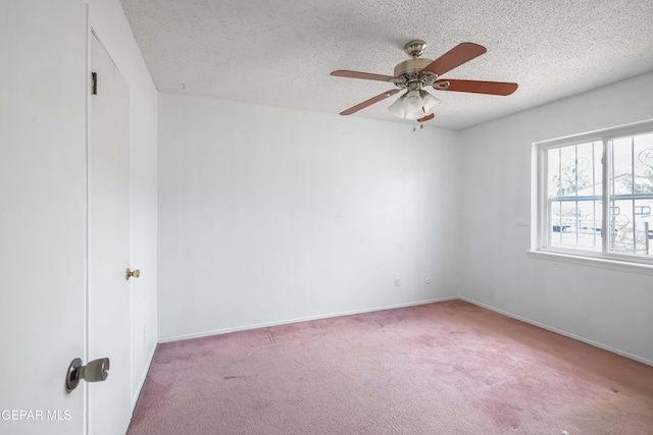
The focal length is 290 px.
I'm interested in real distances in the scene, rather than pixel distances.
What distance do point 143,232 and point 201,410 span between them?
1415mm

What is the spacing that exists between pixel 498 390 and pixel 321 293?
6.85ft

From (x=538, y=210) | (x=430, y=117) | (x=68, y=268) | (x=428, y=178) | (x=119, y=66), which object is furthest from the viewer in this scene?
(x=428, y=178)

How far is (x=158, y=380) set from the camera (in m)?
2.40

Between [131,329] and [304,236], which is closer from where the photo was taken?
[131,329]

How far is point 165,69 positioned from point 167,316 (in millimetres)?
2442

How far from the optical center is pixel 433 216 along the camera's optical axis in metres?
4.47

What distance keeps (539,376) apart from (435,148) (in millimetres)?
3124

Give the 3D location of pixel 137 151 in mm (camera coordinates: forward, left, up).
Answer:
(2193, 1415, 496)

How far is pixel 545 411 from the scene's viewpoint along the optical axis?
2.03 m

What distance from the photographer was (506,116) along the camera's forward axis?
3902 mm

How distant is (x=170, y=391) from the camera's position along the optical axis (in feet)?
7.39

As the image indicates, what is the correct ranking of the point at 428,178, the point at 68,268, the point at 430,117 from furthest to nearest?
the point at 428,178 → the point at 430,117 → the point at 68,268

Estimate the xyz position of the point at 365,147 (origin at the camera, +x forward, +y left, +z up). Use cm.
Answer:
(402, -54, 96)

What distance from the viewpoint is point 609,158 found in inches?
120

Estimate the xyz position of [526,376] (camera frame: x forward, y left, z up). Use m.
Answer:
(2.45, -1.68, -1.33)

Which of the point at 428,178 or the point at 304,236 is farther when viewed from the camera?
the point at 428,178

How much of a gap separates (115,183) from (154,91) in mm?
1874

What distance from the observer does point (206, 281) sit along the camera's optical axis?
326cm

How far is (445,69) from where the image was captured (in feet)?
5.86

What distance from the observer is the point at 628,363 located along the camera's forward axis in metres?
2.67

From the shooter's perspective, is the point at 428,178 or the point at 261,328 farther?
the point at 428,178

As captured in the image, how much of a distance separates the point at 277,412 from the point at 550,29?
3.25 meters
